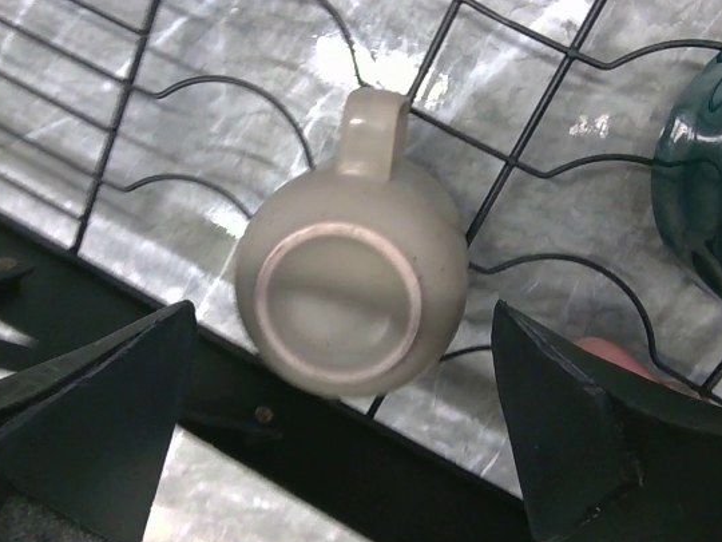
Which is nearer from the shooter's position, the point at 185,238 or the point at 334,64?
the point at 334,64

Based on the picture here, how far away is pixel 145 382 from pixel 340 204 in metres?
0.06

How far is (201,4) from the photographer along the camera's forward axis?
18.9 centimetres

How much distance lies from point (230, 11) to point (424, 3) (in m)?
0.07

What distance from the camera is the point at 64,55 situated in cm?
20.2

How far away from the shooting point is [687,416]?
0.240 feet

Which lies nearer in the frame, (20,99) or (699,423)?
(699,423)

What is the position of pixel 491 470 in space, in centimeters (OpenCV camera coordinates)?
(5.3, 8.2, 21.7)

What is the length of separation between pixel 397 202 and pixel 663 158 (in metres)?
0.09

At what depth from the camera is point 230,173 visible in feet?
0.67

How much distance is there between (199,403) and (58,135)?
13.4 centimetres

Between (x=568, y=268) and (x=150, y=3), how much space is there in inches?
7.23

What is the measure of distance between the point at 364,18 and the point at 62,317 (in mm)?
141

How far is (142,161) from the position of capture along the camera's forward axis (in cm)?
20.9

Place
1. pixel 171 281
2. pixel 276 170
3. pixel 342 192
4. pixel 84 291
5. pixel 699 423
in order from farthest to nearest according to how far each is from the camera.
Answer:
pixel 171 281 → pixel 276 170 → pixel 84 291 → pixel 342 192 → pixel 699 423

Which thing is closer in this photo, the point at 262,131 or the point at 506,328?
the point at 506,328

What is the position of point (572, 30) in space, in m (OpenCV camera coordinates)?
(0.070, -0.080, 0.170)

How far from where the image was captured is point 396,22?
0.586 feet

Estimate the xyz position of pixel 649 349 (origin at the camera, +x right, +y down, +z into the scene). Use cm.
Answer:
(10.3, 2.8, 18.7)

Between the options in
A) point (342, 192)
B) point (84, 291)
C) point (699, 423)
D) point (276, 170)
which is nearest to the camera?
point (699, 423)

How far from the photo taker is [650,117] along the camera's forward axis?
0.17 m

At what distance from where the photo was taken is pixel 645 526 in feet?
0.23

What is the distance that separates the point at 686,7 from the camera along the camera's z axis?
0.532 feet
